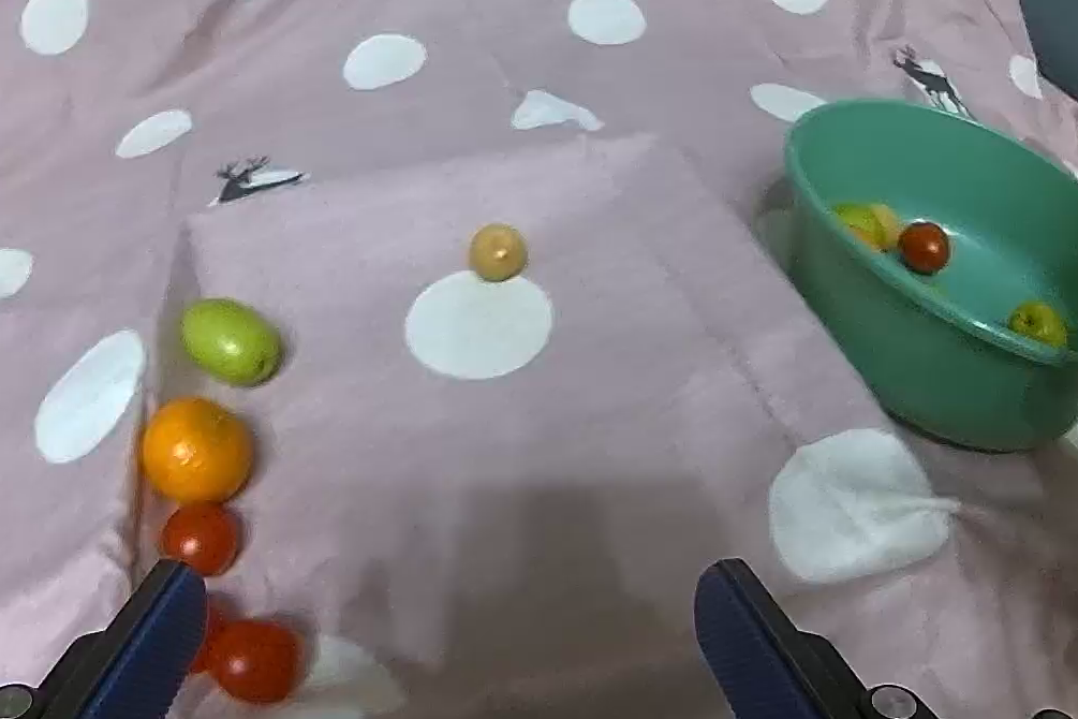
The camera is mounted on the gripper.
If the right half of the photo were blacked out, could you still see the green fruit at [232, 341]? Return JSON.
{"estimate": "yes"}

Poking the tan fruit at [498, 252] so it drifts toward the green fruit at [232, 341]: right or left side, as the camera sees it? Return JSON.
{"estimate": "right"}

